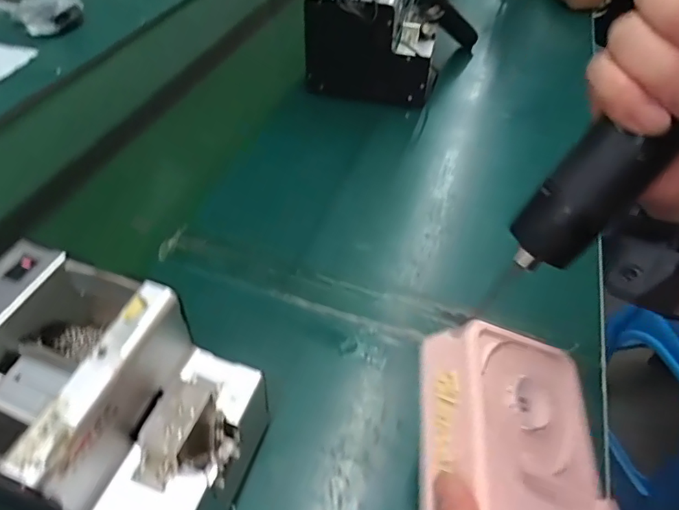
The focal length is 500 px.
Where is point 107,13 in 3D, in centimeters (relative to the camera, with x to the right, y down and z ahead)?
(-50.1, -52.1, 102.6)

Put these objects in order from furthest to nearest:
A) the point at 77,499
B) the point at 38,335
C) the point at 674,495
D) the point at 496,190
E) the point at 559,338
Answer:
1. the point at 674,495
2. the point at 496,190
3. the point at 559,338
4. the point at 38,335
5. the point at 77,499

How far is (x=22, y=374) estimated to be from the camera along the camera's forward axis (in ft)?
0.947

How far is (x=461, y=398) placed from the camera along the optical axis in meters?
0.290

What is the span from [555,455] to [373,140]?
1.764ft

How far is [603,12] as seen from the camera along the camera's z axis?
1075 mm

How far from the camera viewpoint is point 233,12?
3.647ft

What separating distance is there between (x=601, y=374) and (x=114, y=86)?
97.7 cm

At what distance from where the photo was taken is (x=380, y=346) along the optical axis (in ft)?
1.512

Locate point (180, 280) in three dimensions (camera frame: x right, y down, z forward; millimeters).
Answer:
(-161, 26, 498)

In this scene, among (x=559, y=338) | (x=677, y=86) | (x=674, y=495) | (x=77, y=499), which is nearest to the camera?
(x=677, y=86)

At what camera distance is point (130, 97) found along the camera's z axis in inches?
39.82

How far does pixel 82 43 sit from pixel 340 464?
983 mm

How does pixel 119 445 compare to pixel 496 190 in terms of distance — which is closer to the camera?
pixel 119 445

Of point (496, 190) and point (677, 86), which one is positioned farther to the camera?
point (496, 190)

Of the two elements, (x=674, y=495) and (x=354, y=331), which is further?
(x=674, y=495)

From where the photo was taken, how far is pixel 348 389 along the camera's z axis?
431 mm

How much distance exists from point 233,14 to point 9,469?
3.611 feet

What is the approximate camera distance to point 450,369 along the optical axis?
301 millimetres

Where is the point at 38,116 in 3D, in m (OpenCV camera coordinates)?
(-0.507, -0.232, 0.805)

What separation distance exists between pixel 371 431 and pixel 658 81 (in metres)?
0.313

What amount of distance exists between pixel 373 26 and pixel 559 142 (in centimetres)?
30.1

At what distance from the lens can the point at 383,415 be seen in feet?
1.356
